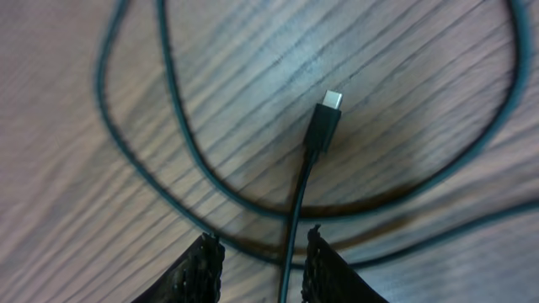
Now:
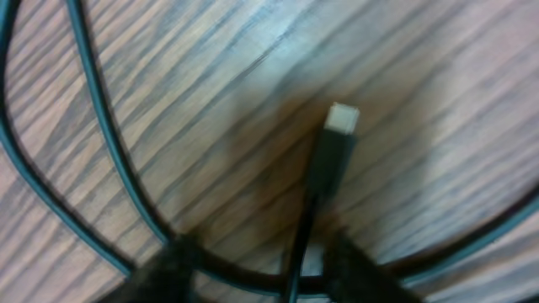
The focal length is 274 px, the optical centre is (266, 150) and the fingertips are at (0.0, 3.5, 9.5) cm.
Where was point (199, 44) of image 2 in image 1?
[237, 50]
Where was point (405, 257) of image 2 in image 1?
[370, 199]
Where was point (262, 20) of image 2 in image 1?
[280, 35]
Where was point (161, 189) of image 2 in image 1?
[208, 147]
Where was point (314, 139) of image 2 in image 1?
[314, 112]
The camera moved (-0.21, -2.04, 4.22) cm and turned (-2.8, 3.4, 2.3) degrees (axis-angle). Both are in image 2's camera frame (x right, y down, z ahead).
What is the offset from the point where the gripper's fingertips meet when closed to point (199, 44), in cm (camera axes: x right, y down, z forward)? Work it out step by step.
In image 1: (237, 50)
Lens distortion: small
Without the rotation = (237, 50) rotated by (2.8, -3.4, -2.3) degrees = (215, 35)
Disparity in x = 215 − 199 = 16 px
Pixels from centre = 215 − 266 = -51 px
Depth = (focal length × move right − pixels from centre × move ahead) ÷ disparity = (274 × (-0.21) − (-51) × 4.22) ÷ 16 = (-57.54 − (-215.22)) ÷ 16 = 157.68 ÷ 16 = 9.9 cm
Right of the camera = (x − centre x) × depth ÷ focal length = (199 − 266) × 9.9 ÷ 274 = -2.4 cm
Down from the camera = (y − centre y) × depth ÷ focal length = (44 − 150) × 9.9 ÷ 274 = -3.8 cm
Offset = (right, down, depth) − fingertips = (-2.4, -3.8, 9.9) − (0.0, 3.5, 9.5) = (-2.4, -7.3, 0.4) cm
Between the fingers? no
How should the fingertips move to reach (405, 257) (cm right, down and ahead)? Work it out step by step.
In image 1: (370, 199)
Lens distortion: small
Without the rotation = (370, 199) rotated by (2.8, -3.4, -2.3) degrees = (353, 181)
Disparity in y = 181 − 257 = -76 px
Pixels from centre = 181 − 150 = 31 px
Depth = (focal length × move down − pixels from centre × move ahead) ÷ disparity = (274 × (-2.04) − 31 × 4.22) ÷ (-76) = (-558.96 − 130.82) ÷ (-76) = -689.78 ÷ (-76) = 9.1 cm
Right of the camera = (x − centre x) × depth ÷ focal length = (405 − 266) × 9.1 ÷ 274 = 4.6 cm
Down from the camera = (y − centre y) × depth ÷ focal length = (257 − 150) × 9.1 ÷ 274 = 3.6 cm
Offset = (right, down, depth) − fingertips = (4.6, 3.6, 9.1) − (0.0, 3.5, 9.5) = (4.6, 0.1, -0.4) cm
Between the fingers? maybe
